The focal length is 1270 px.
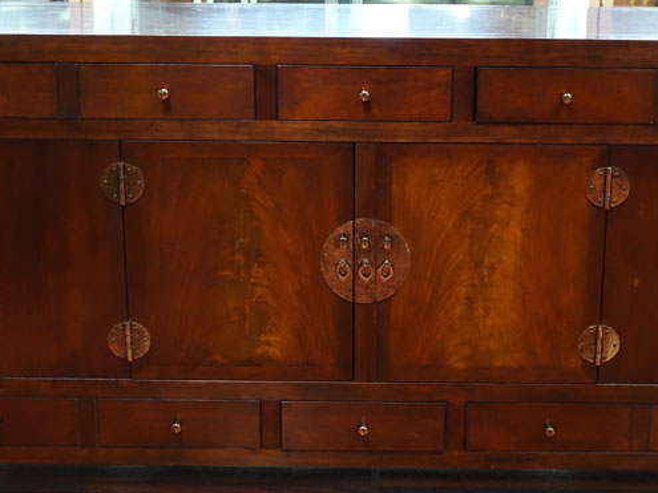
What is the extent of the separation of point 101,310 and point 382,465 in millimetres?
620

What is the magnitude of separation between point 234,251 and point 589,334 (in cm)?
68

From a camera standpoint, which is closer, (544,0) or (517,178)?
(517,178)

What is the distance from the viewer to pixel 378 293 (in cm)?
237

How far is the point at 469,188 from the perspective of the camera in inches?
90.5

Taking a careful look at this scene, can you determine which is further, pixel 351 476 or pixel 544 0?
pixel 544 0

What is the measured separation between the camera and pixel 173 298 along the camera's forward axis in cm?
239

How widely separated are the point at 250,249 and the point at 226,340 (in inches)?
7.4

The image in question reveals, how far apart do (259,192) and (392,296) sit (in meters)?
0.32

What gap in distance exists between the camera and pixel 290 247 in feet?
7.71

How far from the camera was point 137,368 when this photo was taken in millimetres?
2432

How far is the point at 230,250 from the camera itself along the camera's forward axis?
2.36 metres

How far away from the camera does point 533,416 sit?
2431 mm

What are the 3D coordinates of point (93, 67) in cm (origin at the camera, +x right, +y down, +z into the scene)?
(-41, -31, 224)

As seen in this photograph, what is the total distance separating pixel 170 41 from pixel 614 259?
0.89 metres

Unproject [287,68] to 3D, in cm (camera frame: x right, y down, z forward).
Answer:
(-7, -31, 222)

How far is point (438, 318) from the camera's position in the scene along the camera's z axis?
2.38 meters

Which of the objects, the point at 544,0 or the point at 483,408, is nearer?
the point at 483,408

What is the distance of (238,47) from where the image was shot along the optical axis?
2.21 m

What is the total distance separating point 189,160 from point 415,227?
429 millimetres

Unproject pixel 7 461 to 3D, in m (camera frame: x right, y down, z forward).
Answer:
(-0.63, 0.42, 2.51)
